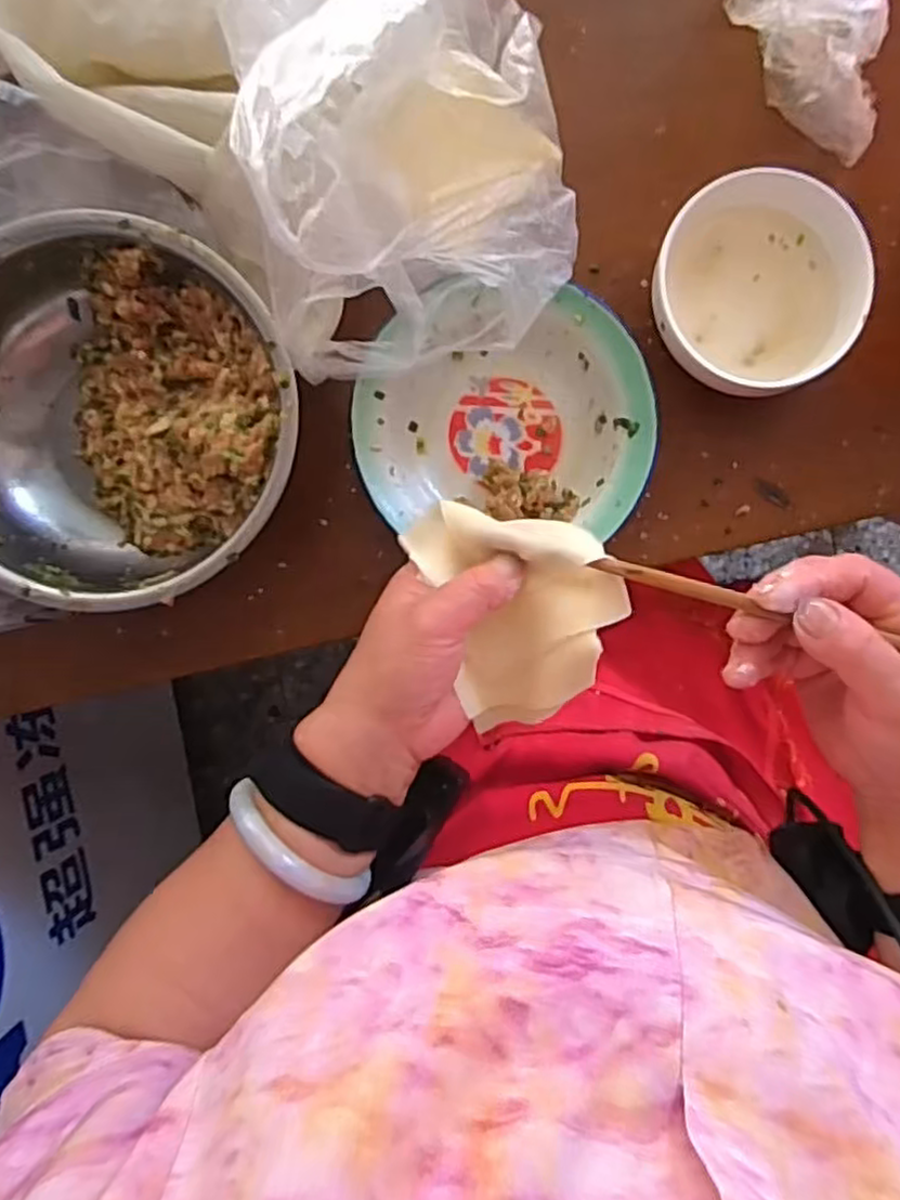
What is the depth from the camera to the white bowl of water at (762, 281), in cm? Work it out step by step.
Opposite edges: (760, 166), (760, 398)
Physical size across the view ≈ 13.5 cm
Size in pixels = 398 - 166 = 232 px
Focal length ≈ 750 px
Distance from the camera = focal length · physical size / size in pixels = 750 · 13.5 / 232 = 43.6 cm
